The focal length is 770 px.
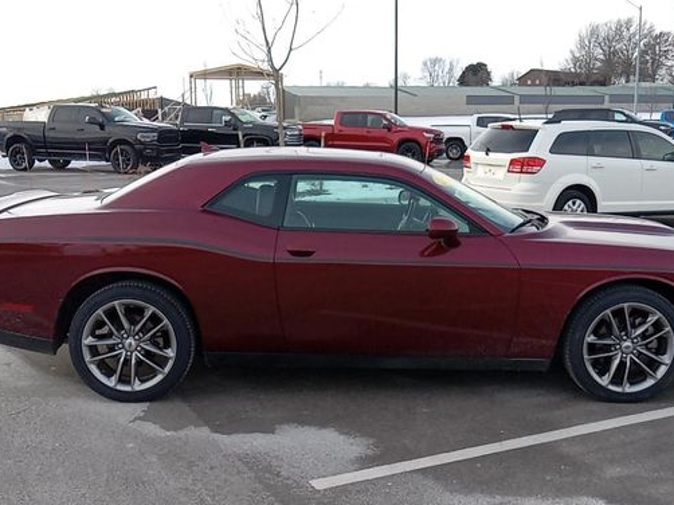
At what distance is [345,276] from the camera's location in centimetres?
460

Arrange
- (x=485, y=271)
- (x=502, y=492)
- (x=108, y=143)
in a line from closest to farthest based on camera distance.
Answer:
(x=502, y=492)
(x=485, y=271)
(x=108, y=143)

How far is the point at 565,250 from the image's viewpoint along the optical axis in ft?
15.4

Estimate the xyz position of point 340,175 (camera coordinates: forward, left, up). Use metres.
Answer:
(4.82, -0.02, 0.48)

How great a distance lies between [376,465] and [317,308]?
1.10m

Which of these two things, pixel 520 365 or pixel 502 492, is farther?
pixel 520 365

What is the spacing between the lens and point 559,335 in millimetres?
4721

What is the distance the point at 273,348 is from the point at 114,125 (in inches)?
708

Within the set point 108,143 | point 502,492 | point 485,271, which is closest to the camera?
point 502,492

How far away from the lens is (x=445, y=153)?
30.0 m

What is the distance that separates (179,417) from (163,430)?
0.20 meters

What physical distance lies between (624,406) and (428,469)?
1586mm

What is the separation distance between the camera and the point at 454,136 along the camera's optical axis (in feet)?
93.7

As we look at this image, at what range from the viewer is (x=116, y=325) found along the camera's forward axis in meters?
4.74

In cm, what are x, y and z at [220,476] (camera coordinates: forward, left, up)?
(376, 57, -109)

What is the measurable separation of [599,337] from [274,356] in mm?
2017

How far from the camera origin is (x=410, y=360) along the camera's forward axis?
15.5 feet

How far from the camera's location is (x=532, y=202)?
10736 millimetres

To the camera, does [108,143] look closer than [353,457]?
No

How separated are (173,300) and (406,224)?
1482 millimetres

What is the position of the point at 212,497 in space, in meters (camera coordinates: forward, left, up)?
(3.55, 0.57, -1.13)

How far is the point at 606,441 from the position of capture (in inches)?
165
